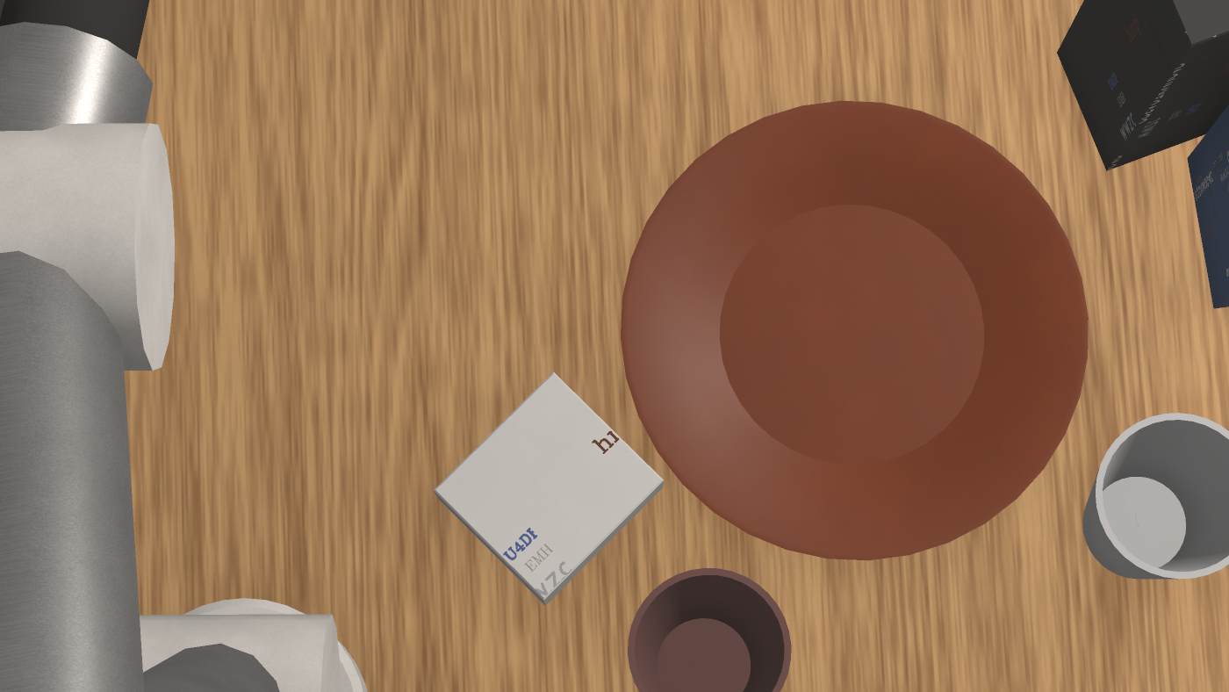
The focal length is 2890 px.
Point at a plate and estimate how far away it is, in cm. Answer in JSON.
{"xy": [854, 330], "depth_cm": 135.3}
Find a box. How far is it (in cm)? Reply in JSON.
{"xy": [549, 488], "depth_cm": 131.7}
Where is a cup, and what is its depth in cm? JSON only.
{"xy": [1162, 500], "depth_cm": 133.8}
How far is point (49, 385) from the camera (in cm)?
91.5
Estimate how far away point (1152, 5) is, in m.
1.198
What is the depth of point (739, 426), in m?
1.342
